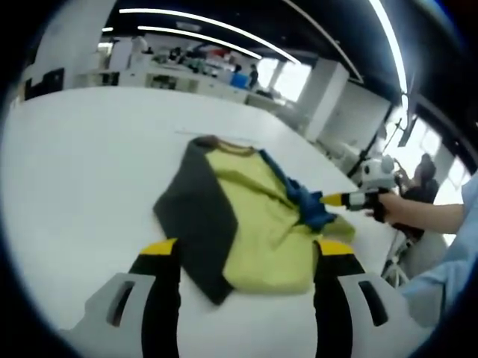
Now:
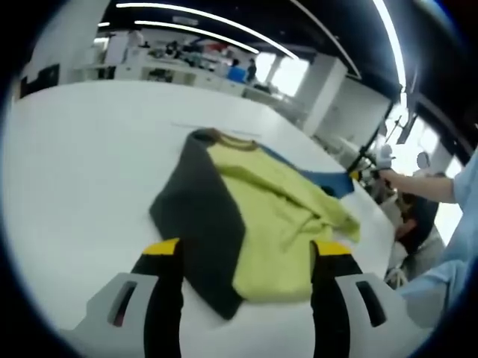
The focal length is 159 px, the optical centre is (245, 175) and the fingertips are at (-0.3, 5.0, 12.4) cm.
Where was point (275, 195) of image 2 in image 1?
[269, 198]
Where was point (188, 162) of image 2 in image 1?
[189, 167]
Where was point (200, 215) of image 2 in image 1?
[198, 214]
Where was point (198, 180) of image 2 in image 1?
[197, 183]
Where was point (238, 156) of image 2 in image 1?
[235, 162]
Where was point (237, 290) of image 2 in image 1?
[228, 280]
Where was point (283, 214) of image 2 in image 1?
[275, 215]
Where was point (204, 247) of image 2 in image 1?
[200, 241]
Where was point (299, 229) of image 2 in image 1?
[289, 229]
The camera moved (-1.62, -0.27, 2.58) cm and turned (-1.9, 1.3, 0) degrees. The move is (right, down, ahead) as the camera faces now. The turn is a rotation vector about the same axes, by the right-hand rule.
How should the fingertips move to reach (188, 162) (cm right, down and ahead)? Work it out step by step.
In image 1: (189, 167)
Lens distortion: small
Without the rotation = (189, 167) rotated by (1.9, -1.3, 0) degrees = (185, 162)
Shift in x = 185 - 188 = -3 px, too small to triangulate
Estimated depth ≈ 26.0 cm
Right of the camera ≈ -9.7 cm
Down from the camera ≈ -2.1 cm
From the fingertips = (right, down, depth) - fingertips = (-9.7, -2.1, 26.0) - (-0.3, 5.0, 12.4) = (-9.4, -7.1, 13.6) cm
Would closing now pinch that exact spot? no
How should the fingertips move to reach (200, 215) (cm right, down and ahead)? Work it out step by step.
In image 1: (198, 214)
Lens distortion: small
Without the rotation = (198, 214) rotated by (1.9, -1.3, 0) degrees = (194, 209)
Shift in x = 194 - 200 = -6 px, too small to triangulate
Estimated depth ≈ 19.0 cm
Right of the camera ≈ -5.6 cm
Down from the camera ≈ 5.2 cm
From the fingertips = (right, down, depth) - fingertips = (-5.6, 5.2, 19.0) - (-0.3, 5.0, 12.4) = (-5.3, 0.2, 6.6) cm
Would closing now pinch that exact spot? no
